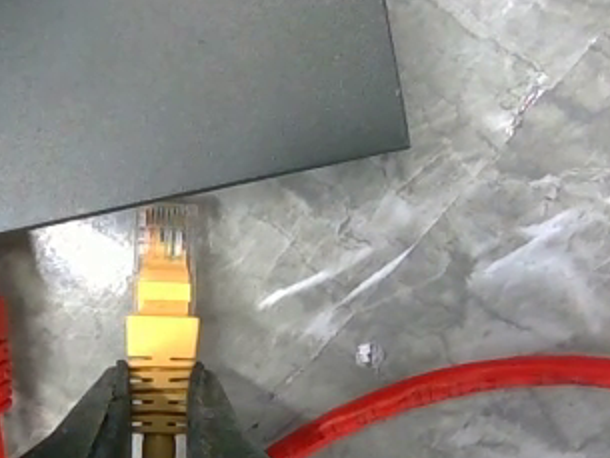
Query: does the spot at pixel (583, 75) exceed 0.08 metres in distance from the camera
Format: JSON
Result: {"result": true}
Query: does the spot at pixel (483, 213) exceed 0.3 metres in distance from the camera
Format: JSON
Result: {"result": false}
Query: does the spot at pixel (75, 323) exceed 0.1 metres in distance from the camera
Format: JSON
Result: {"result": true}
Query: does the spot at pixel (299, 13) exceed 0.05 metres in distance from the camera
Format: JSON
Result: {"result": true}
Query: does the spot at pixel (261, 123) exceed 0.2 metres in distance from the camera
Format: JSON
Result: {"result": false}
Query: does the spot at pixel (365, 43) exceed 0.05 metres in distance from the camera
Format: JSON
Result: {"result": true}
